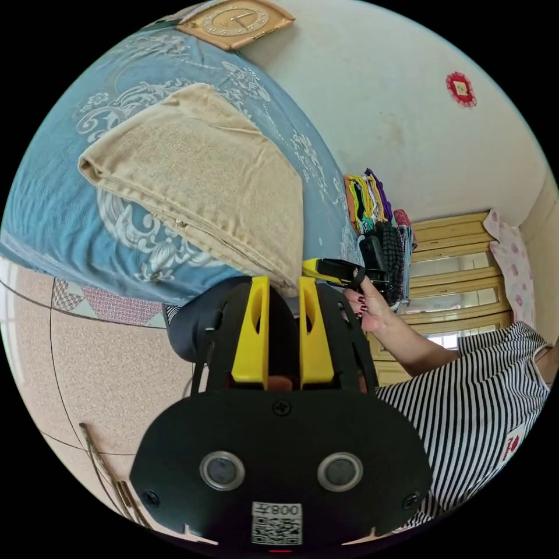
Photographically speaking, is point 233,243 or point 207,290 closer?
point 233,243

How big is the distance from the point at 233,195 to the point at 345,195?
4.218 ft

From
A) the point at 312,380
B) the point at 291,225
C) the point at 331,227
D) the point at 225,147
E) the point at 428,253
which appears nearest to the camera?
the point at 312,380

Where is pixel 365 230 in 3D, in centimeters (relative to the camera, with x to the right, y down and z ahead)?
(68.4, -44.9, 120.2)

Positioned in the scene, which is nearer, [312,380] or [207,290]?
[312,380]

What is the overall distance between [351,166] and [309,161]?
91.9cm

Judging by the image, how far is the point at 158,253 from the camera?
19.3cm

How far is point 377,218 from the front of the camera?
1050 millimetres

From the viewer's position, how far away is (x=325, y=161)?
918 millimetres

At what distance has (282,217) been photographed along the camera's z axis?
1.116 feet

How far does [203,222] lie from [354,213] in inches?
49.12

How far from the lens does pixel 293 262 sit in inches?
13.16

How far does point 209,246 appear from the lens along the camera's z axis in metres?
0.228

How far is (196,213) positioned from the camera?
0.194 meters

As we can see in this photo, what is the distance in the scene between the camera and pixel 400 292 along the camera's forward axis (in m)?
0.899

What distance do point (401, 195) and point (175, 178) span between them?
224.5cm

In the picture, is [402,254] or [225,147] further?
[402,254]

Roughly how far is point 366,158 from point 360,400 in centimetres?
178.8

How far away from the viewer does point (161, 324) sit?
0.751 m

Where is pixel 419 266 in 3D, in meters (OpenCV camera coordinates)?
(1.882, -0.258, 1.782)

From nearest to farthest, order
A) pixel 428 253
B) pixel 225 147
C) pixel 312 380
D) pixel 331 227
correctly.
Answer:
pixel 312 380
pixel 225 147
pixel 331 227
pixel 428 253

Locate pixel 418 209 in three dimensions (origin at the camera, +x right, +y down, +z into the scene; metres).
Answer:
(1.846, -1.016, 1.621)

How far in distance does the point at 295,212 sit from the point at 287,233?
0.081 meters
